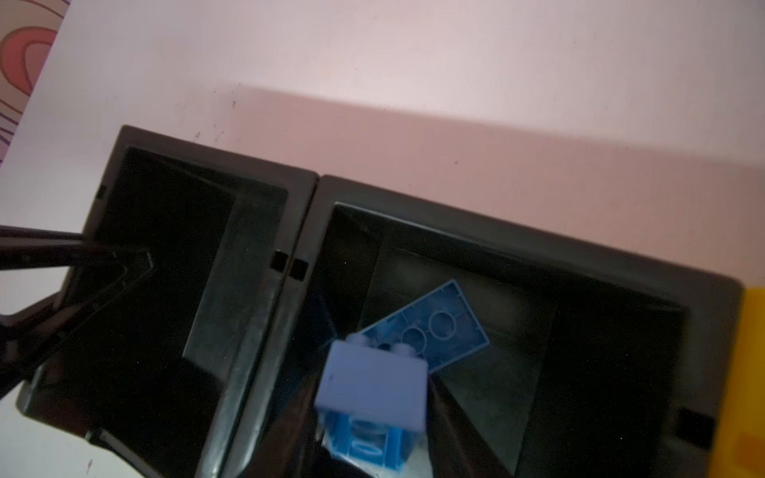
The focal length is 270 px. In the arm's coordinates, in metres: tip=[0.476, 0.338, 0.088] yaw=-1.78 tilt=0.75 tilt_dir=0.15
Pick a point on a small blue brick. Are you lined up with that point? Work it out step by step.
Small blue brick: pixel (373, 384)
Going straight down, the gripper lands at: (368, 389)
Gap right in the picture ≈ 0.006 m
Gap up in the picture ≈ 0.005 m
Picture right, in the arm's axes = (cos(yaw), sin(yaw)) = (cos(-1.78), sin(-1.78)) = (-0.208, -0.978)
Picture up, in the arm's axes = (-sin(yaw), cos(yaw)) = (0.978, -0.208)
Move = gap right * picture right + gap up * picture up = 0.006 * (-0.208, -0.978) + 0.005 * (0.978, -0.208) = (0.004, -0.007) m
Target = tip + move = (0.476, 0.338) + (0.004, -0.007) = (0.480, 0.331) m
Distance to move = sqrt(0.004^2 + (-0.007)^2) = 0.008 m
Lined up (within 0.02 m)? 0.008 < 0.02, so yes
